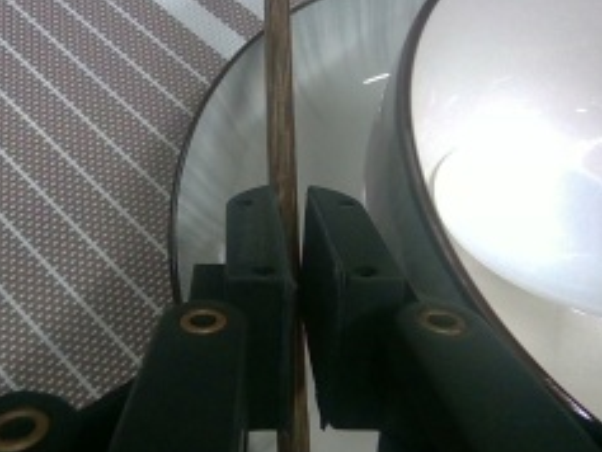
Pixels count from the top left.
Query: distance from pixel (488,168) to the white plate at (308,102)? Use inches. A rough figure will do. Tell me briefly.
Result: The vector from pixel (488,168) to the white plate at (308,102) has a length of 2 inches.
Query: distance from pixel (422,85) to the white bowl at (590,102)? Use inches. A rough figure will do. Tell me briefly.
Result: The vector from pixel (422,85) to the white bowl at (590,102) has a length of 2 inches.
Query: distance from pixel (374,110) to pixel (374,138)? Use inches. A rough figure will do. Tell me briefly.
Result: The vector from pixel (374,110) to pixel (374,138) has a length of 3 inches.
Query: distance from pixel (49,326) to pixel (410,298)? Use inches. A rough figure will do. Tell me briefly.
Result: The vector from pixel (49,326) to pixel (410,298) has a length of 4 inches.
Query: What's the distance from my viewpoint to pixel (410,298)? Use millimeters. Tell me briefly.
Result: Pixel (410,298) is at a depth of 79 millimeters.
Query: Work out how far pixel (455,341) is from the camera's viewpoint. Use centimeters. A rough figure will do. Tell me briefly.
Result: From the lens, pixel (455,341) is about 7 centimeters away.
